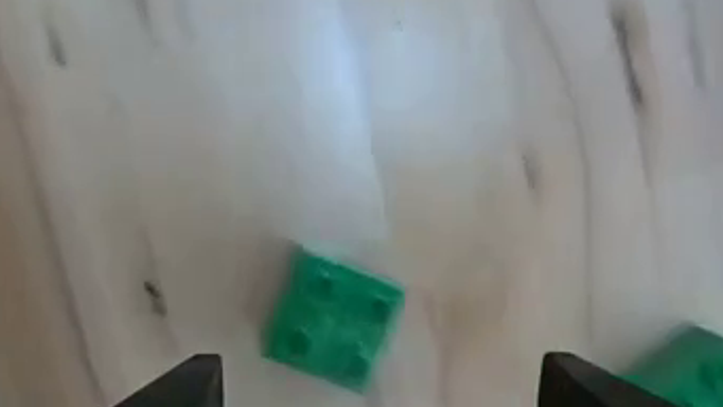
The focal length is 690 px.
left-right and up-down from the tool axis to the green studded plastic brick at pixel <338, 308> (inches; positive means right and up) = (-0.1, -0.8)
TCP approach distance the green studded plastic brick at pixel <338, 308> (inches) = 3.0
